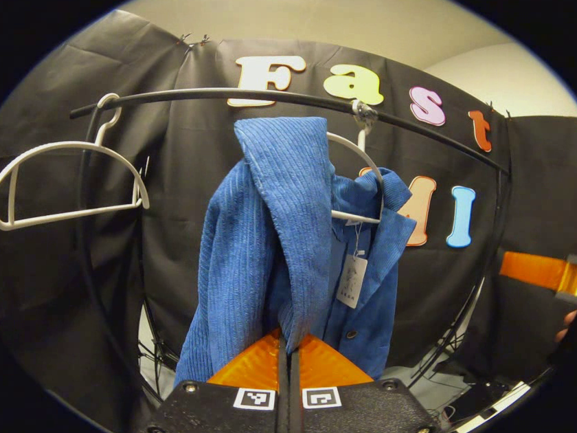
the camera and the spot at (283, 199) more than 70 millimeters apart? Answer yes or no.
yes

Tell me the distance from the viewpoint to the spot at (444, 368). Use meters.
Close to 0.786 meters.

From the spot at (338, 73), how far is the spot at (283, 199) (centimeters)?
My estimate is 86.0 centimeters.

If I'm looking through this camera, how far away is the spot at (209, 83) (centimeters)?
Estimated at 65.8 centimeters.

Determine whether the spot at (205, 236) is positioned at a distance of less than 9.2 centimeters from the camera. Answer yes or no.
no

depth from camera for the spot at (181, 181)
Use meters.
0.655 meters, roughly.

